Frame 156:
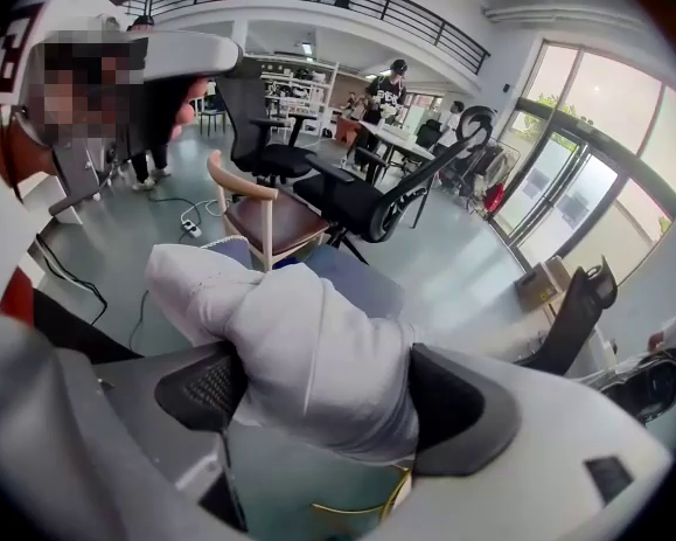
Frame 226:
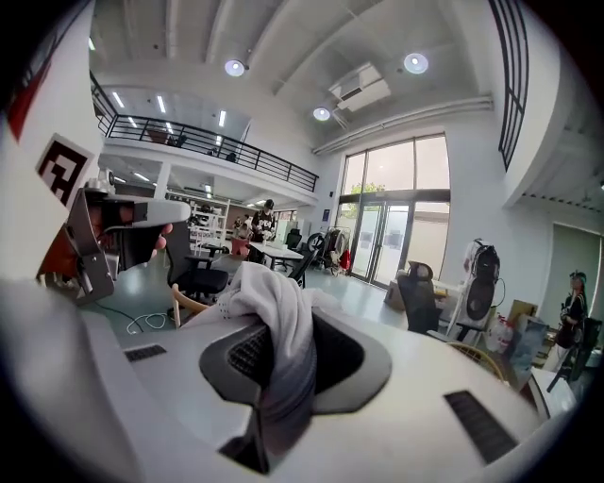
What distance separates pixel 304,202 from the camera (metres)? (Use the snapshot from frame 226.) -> 5.95
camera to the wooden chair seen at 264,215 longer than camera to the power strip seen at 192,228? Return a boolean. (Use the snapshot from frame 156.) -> false
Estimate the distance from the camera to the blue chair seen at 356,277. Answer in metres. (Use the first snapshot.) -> 0.72
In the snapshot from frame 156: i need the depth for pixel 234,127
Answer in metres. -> 0.86
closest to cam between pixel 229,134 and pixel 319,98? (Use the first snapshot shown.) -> pixel 229,134
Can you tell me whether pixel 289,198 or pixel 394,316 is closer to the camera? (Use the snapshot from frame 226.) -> pixel 394,316
